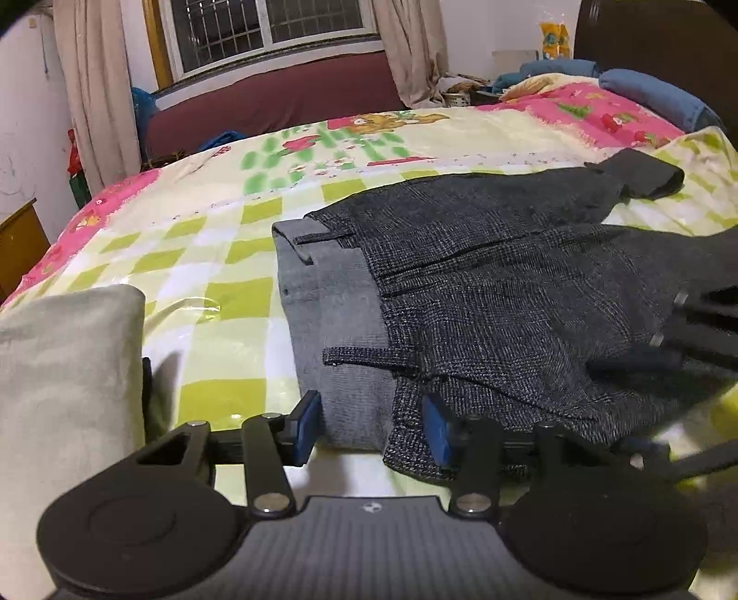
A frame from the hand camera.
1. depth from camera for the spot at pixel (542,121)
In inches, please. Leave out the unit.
26.6
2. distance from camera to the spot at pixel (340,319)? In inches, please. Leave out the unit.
8.3
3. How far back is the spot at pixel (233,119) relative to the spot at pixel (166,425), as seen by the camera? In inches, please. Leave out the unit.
56.8
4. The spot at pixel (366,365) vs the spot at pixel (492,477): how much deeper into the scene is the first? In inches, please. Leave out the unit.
4.3
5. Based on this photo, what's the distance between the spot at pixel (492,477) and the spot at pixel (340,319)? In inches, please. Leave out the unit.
6.1
